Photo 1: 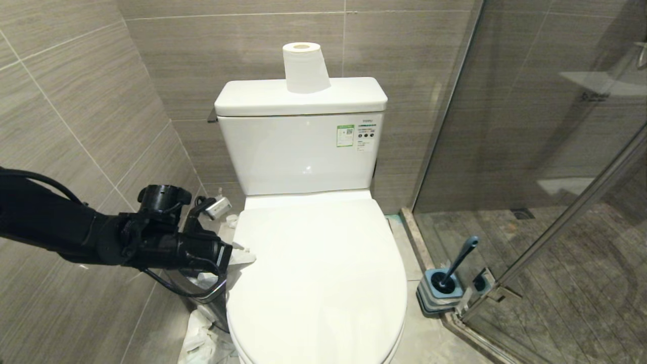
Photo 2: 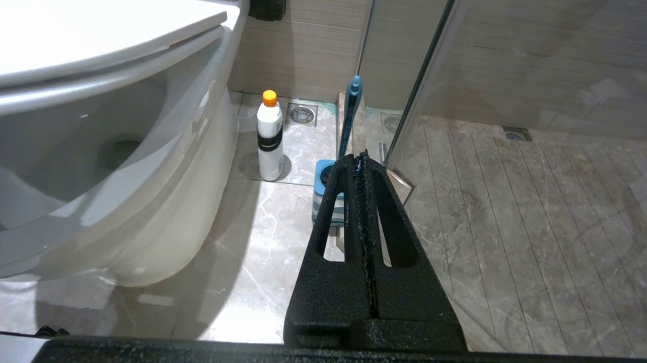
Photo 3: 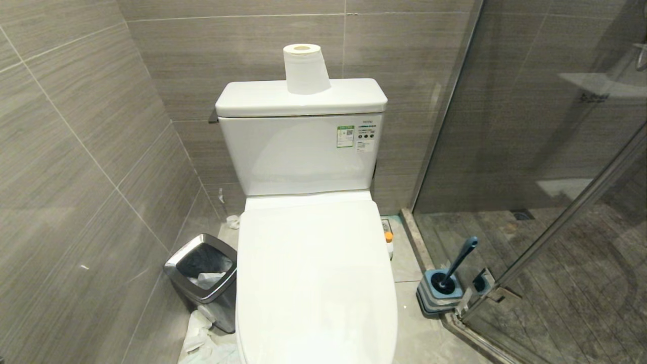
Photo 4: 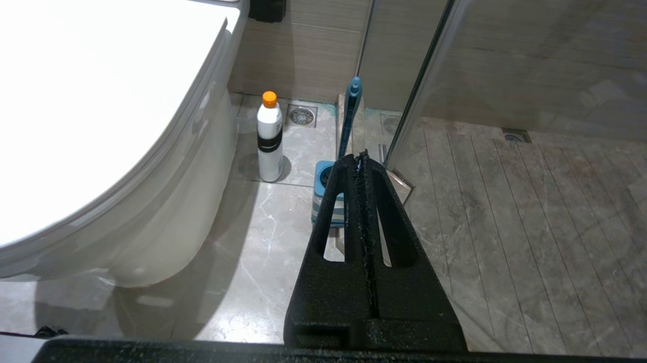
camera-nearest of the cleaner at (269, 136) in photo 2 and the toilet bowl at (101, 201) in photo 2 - the toilet bowl
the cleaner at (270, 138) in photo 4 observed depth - 780 millimeters
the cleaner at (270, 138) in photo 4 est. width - 63 millimeters
